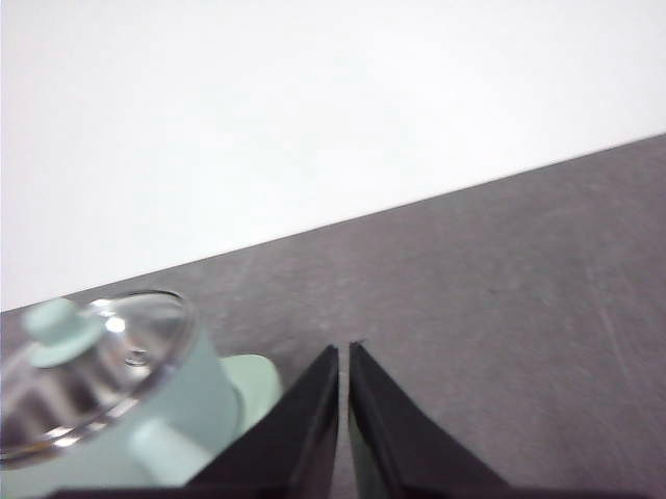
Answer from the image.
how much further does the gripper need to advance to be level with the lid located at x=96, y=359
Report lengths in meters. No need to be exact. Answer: Approx. 0.15 m.
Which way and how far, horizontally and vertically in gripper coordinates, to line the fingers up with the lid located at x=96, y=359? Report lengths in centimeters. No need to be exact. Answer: The gripper should go 16 cm to the left and 10 cm down.
